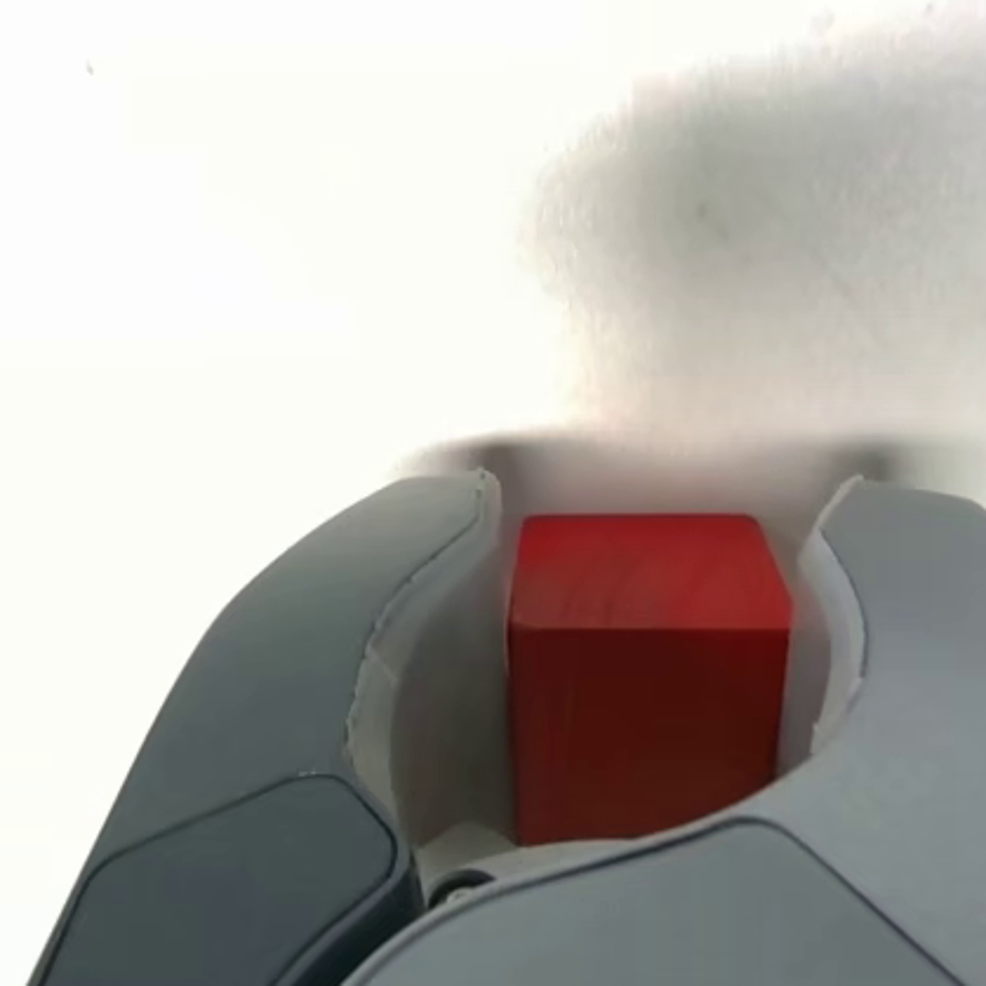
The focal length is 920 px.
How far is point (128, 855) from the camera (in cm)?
7.2
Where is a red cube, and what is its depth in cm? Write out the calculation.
Pixel: (648, 617)
Edge pixels: (511, 680), (782, 680)
Size in the image = 782 - 511 = 271 px
True size: about 3.7 cm
Distance = focal length * true size / size in the image = 920 * 3.7 / 271 = 12.6 cm
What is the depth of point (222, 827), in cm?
7.4
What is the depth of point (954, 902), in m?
0.06
